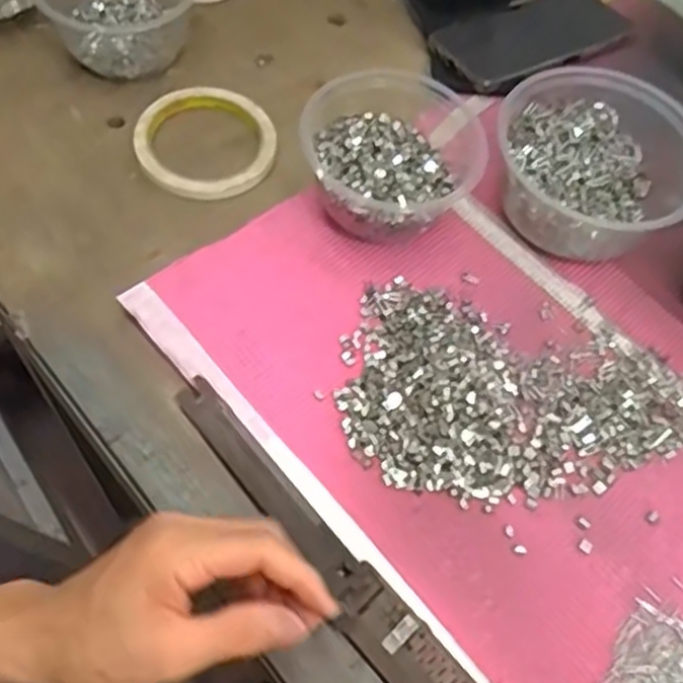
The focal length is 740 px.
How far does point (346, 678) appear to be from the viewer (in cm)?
37.5

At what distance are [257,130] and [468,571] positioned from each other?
0.337 meters

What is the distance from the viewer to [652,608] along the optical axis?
396 millimetres

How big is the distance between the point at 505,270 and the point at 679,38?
27.5cm

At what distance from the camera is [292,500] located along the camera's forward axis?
0.388 metres

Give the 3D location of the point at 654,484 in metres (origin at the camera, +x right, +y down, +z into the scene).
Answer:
(0.183, 0.084, 0.431)

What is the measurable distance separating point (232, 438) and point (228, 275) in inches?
4.47

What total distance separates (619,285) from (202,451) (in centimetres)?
29.5

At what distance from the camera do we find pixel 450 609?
0.390 meters

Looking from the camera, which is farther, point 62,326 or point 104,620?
point 62,326

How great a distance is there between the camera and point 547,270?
19.74 inches

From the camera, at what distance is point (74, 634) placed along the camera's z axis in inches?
12.27

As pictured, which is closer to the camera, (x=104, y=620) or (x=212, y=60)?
(x=104, y=620)

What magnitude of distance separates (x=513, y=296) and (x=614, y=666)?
228 mm

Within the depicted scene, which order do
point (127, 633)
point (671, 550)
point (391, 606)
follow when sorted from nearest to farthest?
point (127, 633) → point (391, 606) → point (671, 550)

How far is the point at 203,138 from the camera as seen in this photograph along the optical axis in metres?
0.536

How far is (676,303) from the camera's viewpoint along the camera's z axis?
19.55 inches

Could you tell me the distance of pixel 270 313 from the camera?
460 millimetres

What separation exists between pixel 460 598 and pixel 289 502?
106 mm

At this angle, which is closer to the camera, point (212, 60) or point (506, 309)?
point (506, 309)

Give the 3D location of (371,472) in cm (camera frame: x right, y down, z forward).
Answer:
(1.7, 7.4, 41.8)

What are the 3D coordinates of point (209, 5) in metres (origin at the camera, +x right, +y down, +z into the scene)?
(-0.104, -0.263, 0.592)

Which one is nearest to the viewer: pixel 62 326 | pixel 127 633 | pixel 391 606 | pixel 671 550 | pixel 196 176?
pixel 127 633
